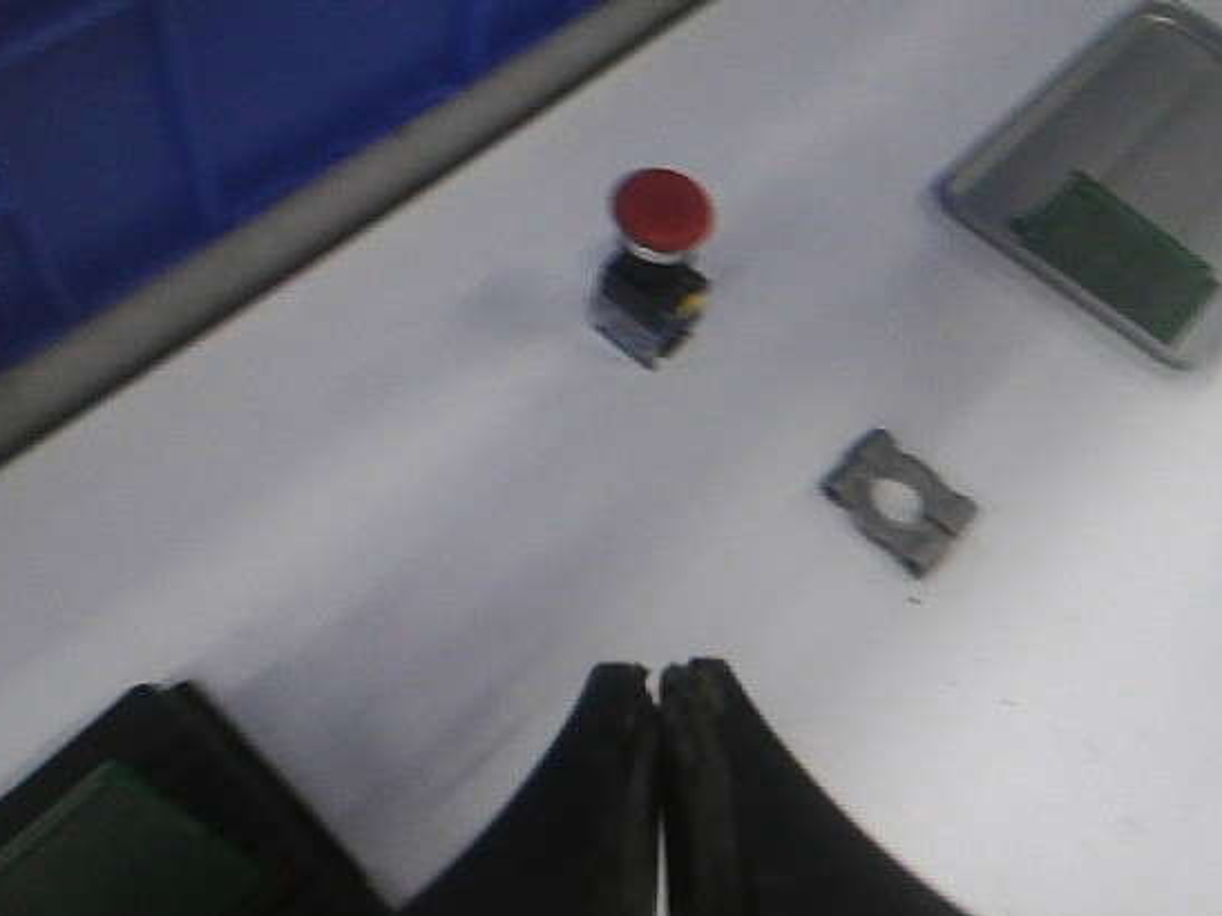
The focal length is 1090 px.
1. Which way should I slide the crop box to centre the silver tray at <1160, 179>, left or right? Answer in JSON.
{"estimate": "right"}
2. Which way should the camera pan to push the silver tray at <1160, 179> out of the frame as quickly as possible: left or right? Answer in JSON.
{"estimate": "left"}
